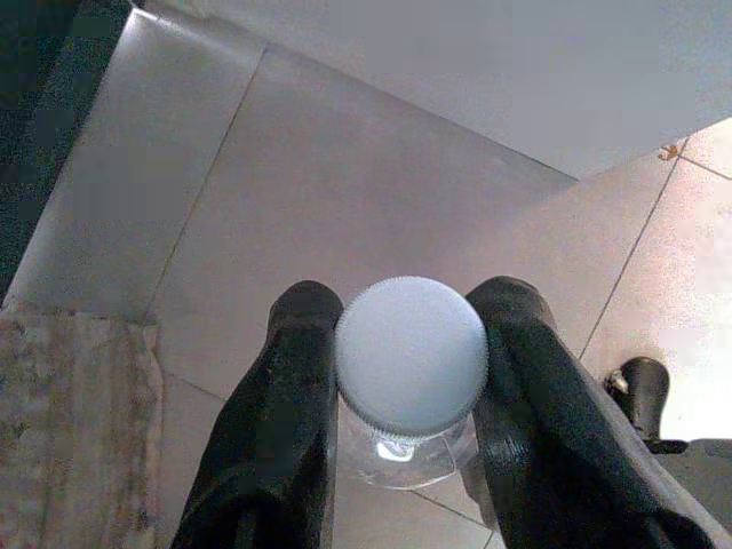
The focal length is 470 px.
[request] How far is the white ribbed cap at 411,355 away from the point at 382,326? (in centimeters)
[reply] 0.7
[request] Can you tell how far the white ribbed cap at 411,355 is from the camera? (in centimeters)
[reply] 7.8
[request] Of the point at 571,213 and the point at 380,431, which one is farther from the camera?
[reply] point at 571,213
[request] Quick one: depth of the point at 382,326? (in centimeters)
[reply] 8.0
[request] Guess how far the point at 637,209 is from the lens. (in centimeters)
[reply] 64.3
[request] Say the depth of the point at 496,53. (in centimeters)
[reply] 41.6
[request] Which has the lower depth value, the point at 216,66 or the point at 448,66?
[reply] point at 448,66
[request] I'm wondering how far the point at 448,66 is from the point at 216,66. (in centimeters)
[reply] 37.9
